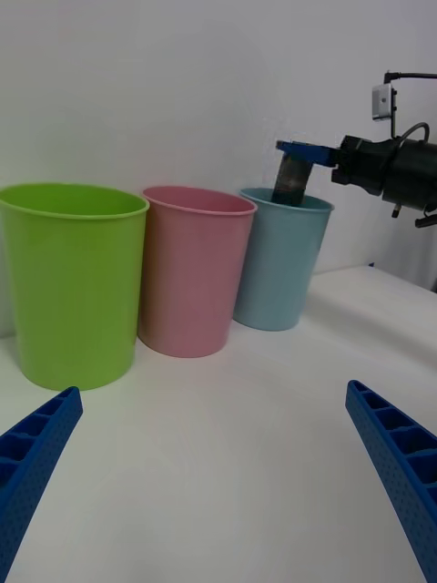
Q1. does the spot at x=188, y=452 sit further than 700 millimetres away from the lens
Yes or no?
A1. no

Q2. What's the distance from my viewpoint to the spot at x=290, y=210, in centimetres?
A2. 51.7 centimetres

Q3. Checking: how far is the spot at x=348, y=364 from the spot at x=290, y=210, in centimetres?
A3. 24.6 centimetres

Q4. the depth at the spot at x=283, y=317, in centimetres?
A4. 60.6 centimetres

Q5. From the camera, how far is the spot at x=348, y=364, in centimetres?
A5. 54.0 centimetres

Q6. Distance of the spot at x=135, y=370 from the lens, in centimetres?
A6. 47.1 centimetres

